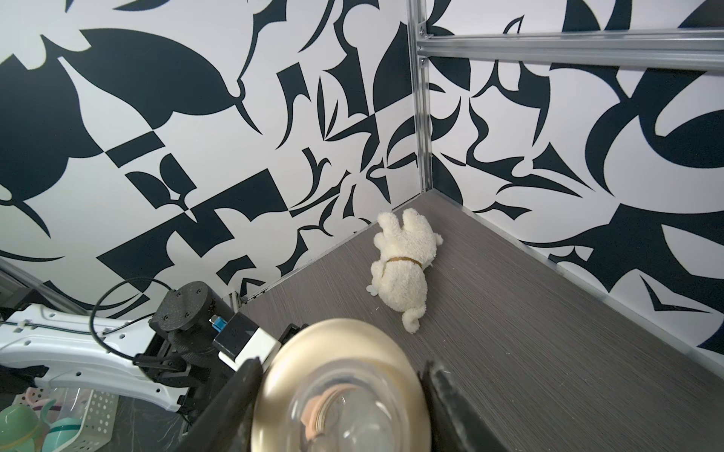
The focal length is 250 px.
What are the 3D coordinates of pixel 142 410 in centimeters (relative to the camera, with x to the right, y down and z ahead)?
(-48.8, 40.5, 59.9)

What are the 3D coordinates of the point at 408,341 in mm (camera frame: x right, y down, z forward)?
(130, 228, 547)

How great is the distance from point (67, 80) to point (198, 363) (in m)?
0.503

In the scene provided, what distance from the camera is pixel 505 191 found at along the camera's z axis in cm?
63.3

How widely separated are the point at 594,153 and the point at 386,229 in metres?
0.406

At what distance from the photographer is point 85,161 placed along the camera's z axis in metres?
0.488

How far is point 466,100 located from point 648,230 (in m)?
0.411

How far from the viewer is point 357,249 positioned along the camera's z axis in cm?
77.6

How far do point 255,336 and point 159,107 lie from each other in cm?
50.9

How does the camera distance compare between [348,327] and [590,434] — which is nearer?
[348,327]

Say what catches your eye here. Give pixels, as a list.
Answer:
- cream collar (341, 375)

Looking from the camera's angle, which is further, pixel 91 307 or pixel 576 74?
pixel 91 307

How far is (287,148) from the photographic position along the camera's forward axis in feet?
2.119

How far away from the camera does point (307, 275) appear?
2.503 feet

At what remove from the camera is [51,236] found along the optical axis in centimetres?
52.1

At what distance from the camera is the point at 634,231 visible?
436 millimetres

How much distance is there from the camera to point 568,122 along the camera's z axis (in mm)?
451

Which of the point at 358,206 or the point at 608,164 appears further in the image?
the point at 358,206
